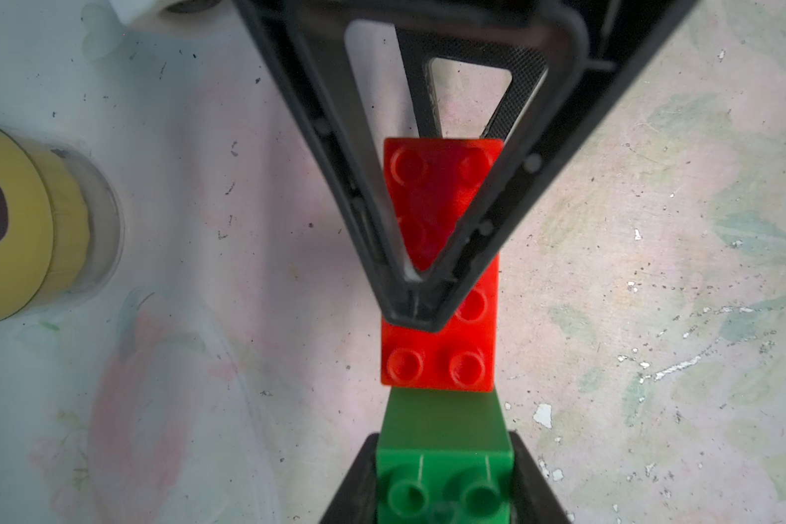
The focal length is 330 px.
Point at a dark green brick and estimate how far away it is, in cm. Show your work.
Position in the image: (444, 448)
Edge pixels: (376, 455), (513, 455)
Span in pixels = 513 - 376 = 137 px
True span ≈ 3.1 cm
Distance = focal length · true span / span in pixels = 330 · 3.1 / 137 = 7.5 cm
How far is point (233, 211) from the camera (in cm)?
22.8
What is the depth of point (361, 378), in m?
0.23
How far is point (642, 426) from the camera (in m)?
0.23
